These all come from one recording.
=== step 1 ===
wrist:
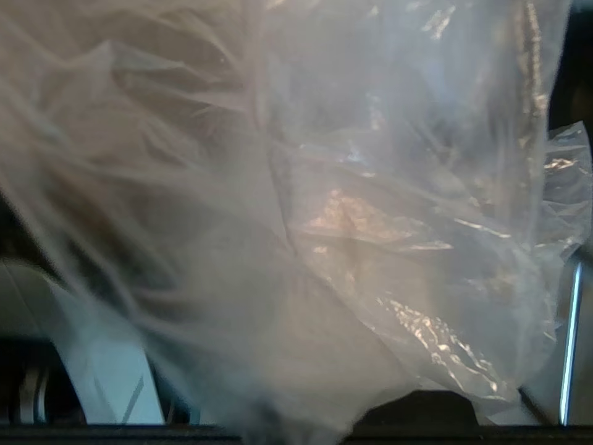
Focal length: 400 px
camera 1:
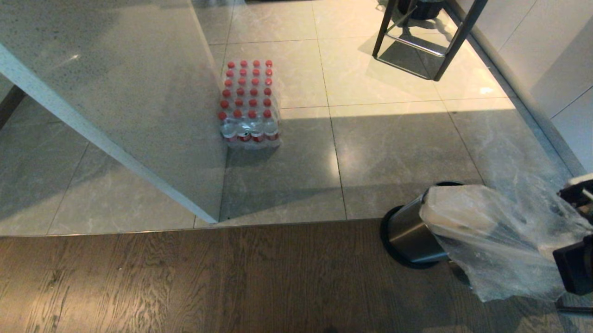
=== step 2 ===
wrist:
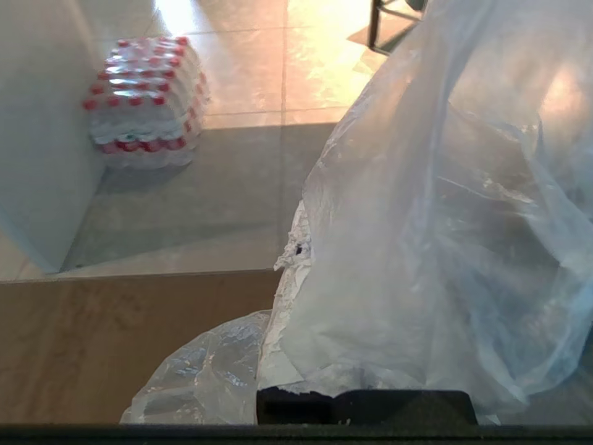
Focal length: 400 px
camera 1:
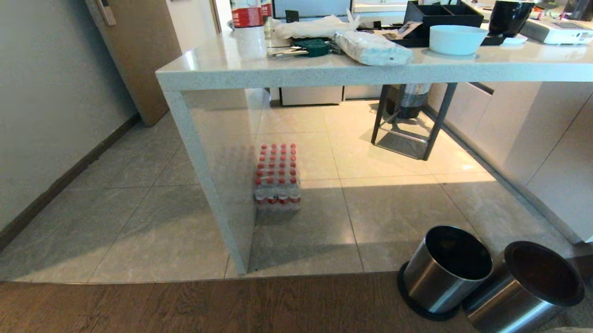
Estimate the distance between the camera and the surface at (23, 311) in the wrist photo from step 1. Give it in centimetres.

43.6

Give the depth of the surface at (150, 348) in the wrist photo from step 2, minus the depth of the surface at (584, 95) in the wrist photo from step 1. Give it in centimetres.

40.5

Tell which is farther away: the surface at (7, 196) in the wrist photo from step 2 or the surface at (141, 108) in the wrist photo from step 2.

surface at (141, 108) in the wrist photo from step 2

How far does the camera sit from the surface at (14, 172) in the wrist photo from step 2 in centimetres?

81.6

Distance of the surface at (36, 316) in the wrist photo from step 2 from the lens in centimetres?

87.8

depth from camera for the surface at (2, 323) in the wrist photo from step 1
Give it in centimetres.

44.1

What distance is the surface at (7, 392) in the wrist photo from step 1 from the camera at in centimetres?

47.5

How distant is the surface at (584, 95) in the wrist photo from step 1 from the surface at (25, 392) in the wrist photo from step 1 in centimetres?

71.8

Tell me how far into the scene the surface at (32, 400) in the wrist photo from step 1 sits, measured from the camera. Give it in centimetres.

48.2

